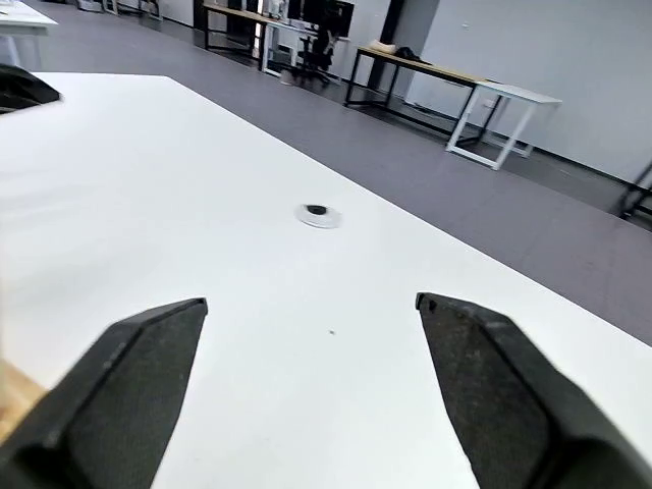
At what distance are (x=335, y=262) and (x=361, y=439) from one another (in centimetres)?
18.0

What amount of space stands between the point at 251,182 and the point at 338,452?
0.364m

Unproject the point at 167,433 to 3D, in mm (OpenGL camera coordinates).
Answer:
(-39, -41, -77)

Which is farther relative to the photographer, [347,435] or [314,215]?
[314,215]

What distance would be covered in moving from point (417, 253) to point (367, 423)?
23.1 cm

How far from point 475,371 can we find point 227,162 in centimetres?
48.4

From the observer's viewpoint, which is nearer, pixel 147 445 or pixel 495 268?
pixel 147 445

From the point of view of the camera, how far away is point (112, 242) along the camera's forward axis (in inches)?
11.61

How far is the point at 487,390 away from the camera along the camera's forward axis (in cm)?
6.6

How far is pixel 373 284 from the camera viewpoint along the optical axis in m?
0.321

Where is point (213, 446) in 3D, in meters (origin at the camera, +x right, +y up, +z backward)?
(-0.064, -0.105, -0.180)

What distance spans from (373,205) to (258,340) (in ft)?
0.959

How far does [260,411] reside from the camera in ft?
0.659

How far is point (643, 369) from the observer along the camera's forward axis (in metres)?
0.308

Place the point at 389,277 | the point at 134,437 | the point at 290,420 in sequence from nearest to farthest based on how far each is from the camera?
the point at 134,437
the point at 290,420
the point at 389,277

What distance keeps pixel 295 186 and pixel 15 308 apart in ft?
1.103

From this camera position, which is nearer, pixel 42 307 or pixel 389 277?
pixel 42 307

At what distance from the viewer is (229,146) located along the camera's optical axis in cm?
52.7

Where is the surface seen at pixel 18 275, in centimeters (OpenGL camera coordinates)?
(-24.3, -0.7, -24.5)

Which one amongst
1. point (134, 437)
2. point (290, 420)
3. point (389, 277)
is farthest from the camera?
point (389, 277)

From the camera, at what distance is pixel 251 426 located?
19.2 centimetres

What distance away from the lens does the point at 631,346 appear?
33.3 centimetres

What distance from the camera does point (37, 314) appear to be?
0.223m
